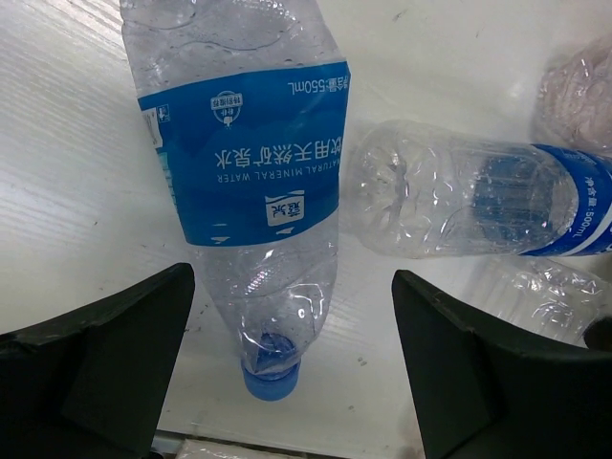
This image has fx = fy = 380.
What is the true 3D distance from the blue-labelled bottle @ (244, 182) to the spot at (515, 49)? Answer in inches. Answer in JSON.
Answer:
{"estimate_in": 7.2}
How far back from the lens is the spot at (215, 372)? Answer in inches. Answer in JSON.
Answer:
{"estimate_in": 8.9}
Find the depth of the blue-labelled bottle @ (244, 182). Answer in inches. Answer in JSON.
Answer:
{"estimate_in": 5.5}
